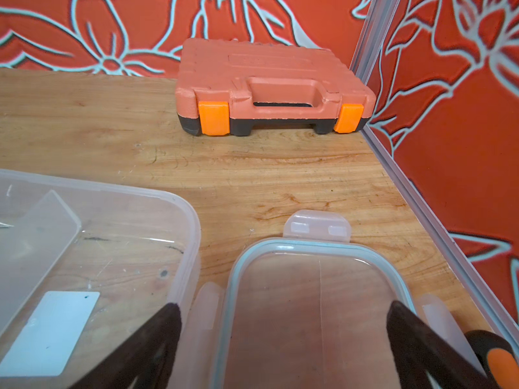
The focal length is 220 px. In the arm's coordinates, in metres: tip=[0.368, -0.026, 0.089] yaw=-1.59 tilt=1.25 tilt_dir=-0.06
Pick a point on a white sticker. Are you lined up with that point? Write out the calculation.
White sticker: at (40, 351)
Spot straight below the gripper: (268, 352)
Offset right in the image: about -0.139 m
Offset up in the image: about -0.005 m
Image right, in the arm's axes = (cos(yaw), sin(yaw)) = (cos(-1.59), sin(-1.59)) = (-0.019, -1.000)
Image up, in the arm's axes = (-sin(yaw), cos(yaw)) = (1.000, -0.019)
Move = offset right * image right + offset up * image up = -0.139 * (-0.019, -1.000) + (-0.005) * (1.000, -0.019) = (-0.002, 0.139) m
Target = tip + move = (0.368, -0.026) + (-0.002, 0.139) = (0.366, 0.113) m
Length of the move = sqrt((-0.002)^2 + 0.139^2) = 0.139 m
Lined up (within 0.02 m)? 0.139 >= 0.02, so no
